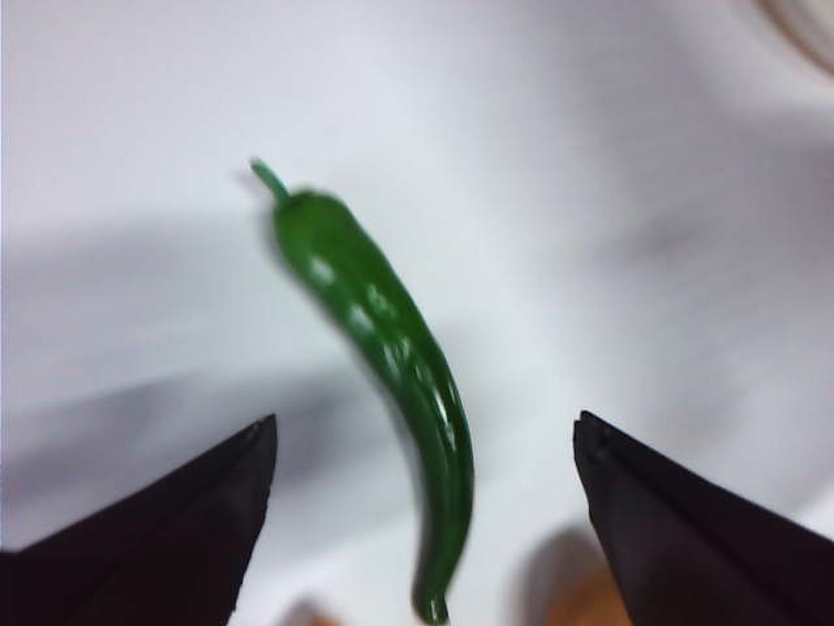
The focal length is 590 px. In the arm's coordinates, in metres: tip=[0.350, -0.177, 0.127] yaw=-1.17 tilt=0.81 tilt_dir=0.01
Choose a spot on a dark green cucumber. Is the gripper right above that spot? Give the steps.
Dark green cucumber: pixel (392, 354)
Where the gripper would land: (327, 479)
Gap right in the image ~ 0.015 m
Gap up in the image ~ 0.041 m
Image right, in the arm's axes = (cos(yaw), sin(yaw)) = (cos(-1.17), sin(-1.17)) = (0.390, -0.921)
Image up, in the arm's axes = (-sin(yaw), cos(yaw)) = (0.921, 0.390)
Move = gap right * image right + gap up * image up = 0.015 * (0.390, -0.921) + 0.041 * (0.921, 0.390) = (0.044, 0.002) m
Goal = tip + move = (0.350, -0.177) + (0.044, 0.002) = (0.394, -0.175) m
Distance to move = sqrt(0.044**2 + 0.002**2) = 0.044 m
Lined up (within 0.02 m)? 0.044 >= 0.02, so no
